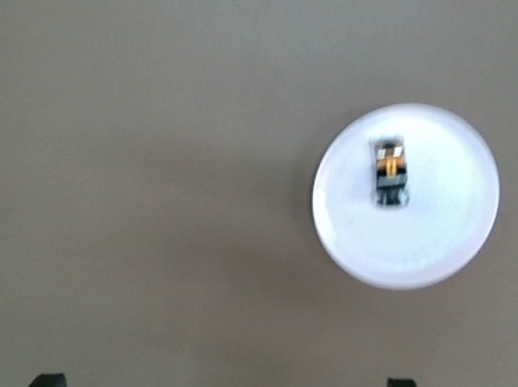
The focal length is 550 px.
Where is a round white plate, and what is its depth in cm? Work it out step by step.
Location: (412, 244)
Opposite edges: (313, 196), (499, 196)
Size in pixels = 499 − 313 = 186 px
Physical size ≈ 18.8 cm
Depth = focal length × physical size ÷ size in pixels = 550 × 18.8 ÷ 186 = 55.6 cm
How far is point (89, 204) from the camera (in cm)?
57.5
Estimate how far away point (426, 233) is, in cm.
56.6
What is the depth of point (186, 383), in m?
0.614
